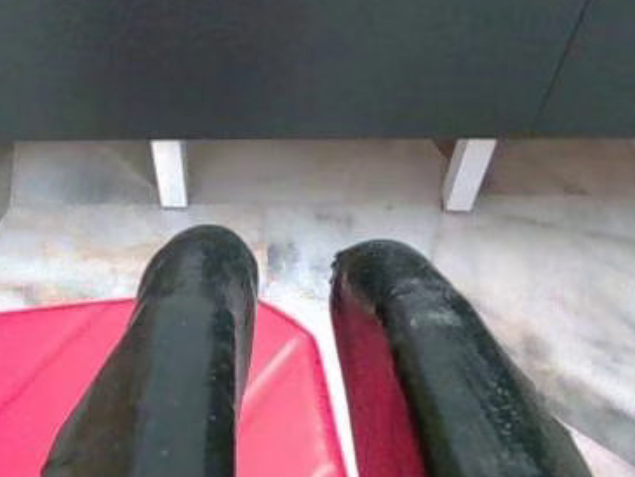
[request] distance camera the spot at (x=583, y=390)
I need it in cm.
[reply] 87.7 cm.
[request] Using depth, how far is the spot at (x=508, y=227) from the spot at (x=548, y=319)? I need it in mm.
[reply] Approximately 154 mm.
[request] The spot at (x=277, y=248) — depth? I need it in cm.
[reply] Looks like 96.6 cm.
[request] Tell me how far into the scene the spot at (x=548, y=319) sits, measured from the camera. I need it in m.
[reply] Around 0.936 m.
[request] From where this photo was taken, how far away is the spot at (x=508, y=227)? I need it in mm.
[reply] Approximately 1027 mm.
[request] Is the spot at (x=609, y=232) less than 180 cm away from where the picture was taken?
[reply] yep
